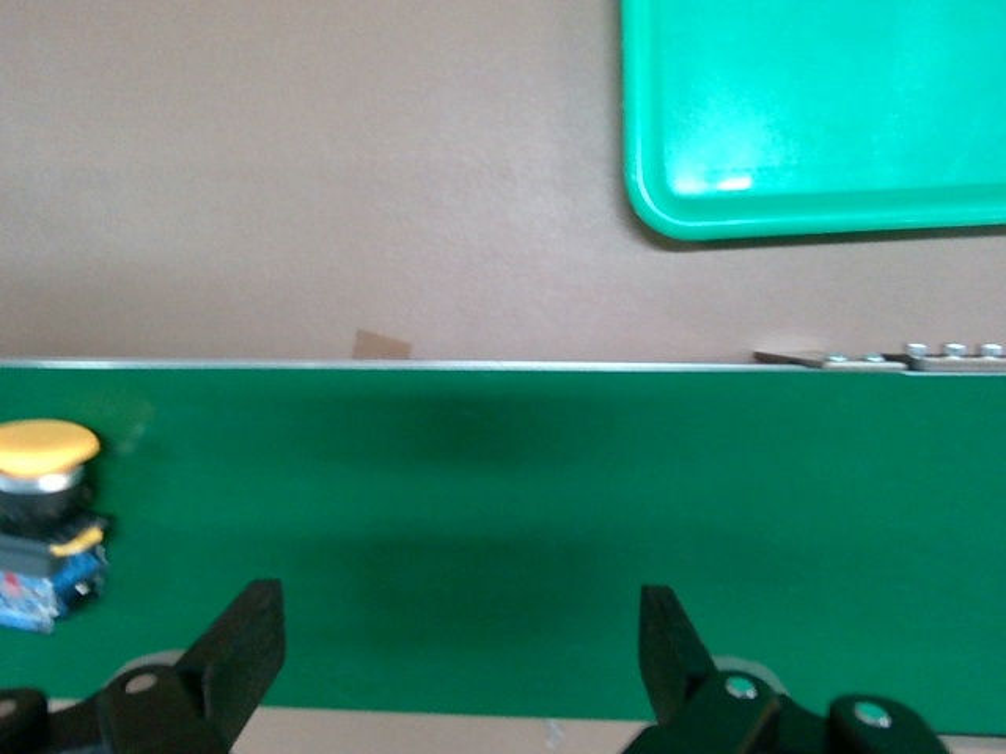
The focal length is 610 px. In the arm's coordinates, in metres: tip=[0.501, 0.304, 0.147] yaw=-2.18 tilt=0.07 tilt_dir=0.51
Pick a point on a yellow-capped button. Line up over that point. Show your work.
Yellow-capped button: at (36, 446)
Where the gripper would land: (491, 511)
Gap right in the picture ≈ -0.172 m
Gap up in the picture ≈ 0.030 m
Picture right, in the arm's axes = (cos(yaw), sin(yaw)) = (cos(-2.18), sin(-2.18)) = (-0.572, -0.820)
Picture up, in the arm's axes = (-sin(yaw), cos(yaw)) = (0.820, -0.572)
Move = gap right * picture right + gap up * picture up = -0.172 * (-0.572, -0.820) + 0.030 * (0.820, -0.572) = (0.123, 0.124) m
New position = tip + move = (0.501, 0.304) + (0.123, 0.124) = (0.624, 0.428) m
Length of the move = sqrt(0.123^2 + 0.124^2) = 0.175 m
Lined up before the move (within 0.02 m)? 0.175 >= 0.02, so no
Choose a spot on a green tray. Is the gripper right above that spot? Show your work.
Green tray: at (783, 117)
Where the gripper would land: (491, 511)
Gap right in the picture ≈ 0.138 m
Gap up in the picture ≈ 0.172 m
Picture right, in the arm's axes = (cos(yaw), sin(yaw)) = (cos(-2.18), sin(-2.18)) = (-0.572, -0.820)
Picture up, in the arm's axes = (-sin(yaw), cos(yaw)) = (0.820, -0.572)
Move = gap right * picture right + gap up * picture up = 0.138 * (-0.572, -0.820) + 0.172 * (0.820, -0.572) = (0.062, -0.212) m
New position = tip + move = (0.501, 0.304) + (0.062, -0.212) = (0.563, 0.092) m
Length of the move = sqrt(0.062^2 + (-0.212)^2) = 0.221 m
Lined up (within 0.02 m)? 0.221 >= 0.02, so no
